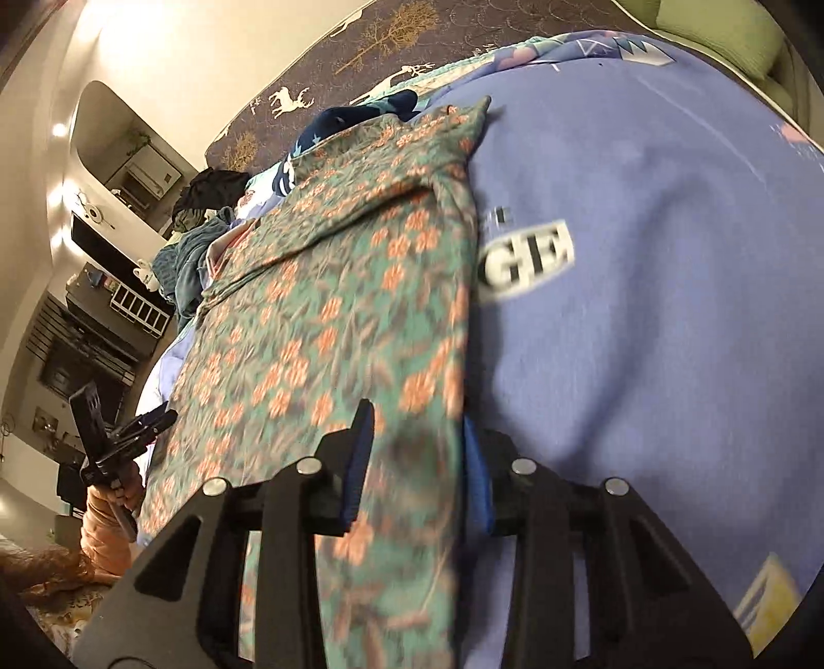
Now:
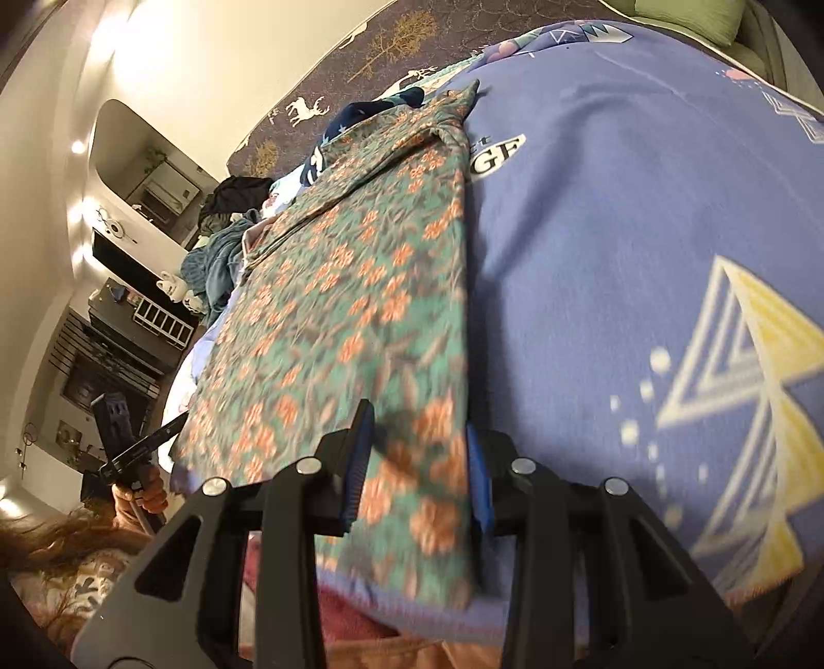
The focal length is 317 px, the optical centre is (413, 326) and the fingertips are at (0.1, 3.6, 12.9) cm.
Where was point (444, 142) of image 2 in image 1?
[440, 205]
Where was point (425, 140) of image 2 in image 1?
[413, 189]
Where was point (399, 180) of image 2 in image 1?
[373, 254]
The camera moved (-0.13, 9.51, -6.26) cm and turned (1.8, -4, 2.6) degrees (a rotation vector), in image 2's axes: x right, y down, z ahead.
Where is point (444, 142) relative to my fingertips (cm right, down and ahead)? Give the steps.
Match in image 1: (440, 205)
Lens distortion: too large to triangulate
Depth ≈ 24.3 cm
Right of the camera ≈ 2.7 cm
Down from the camera ≈ -16.2 cm
From the fingertips = (right, down, depth) − fingertips = (2.7, -16.2, 24.3) − (0.1, 3.6, 12.9) = (2.6, -19.8, 11.4) cm
Between the fingers? no
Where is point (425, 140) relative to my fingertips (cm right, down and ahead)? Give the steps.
Match in image 1: (413, 189)
Lens distortion: too large to triangulate
Depth ≈ 27.9 cm
Right of the camera ≈ 1.2 cm
Down from the camera ≈ -18.8 cm
From the fingertips = (right, down, depth) − fingertips = (1.2, -18.8, 27.9) − (0.1, 3.6, 12.9) = (1.1, -22.4, 15.0) cm
Between the fingers? no
